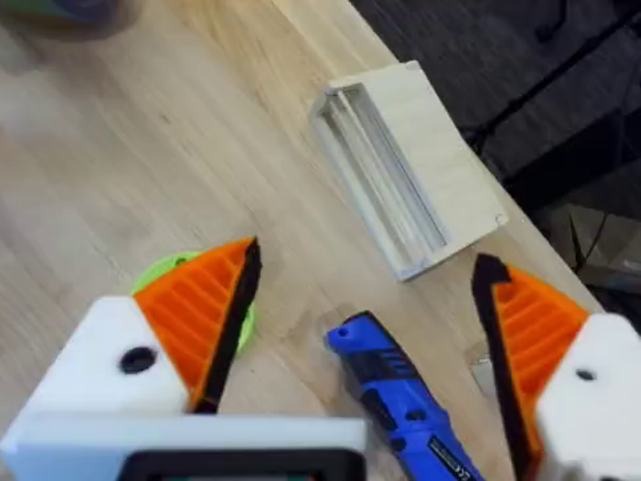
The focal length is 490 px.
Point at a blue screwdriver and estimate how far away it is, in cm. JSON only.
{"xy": [399, 400], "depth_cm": 36.9}
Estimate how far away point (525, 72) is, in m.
2.107
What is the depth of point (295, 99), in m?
0.472
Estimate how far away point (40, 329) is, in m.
0.322
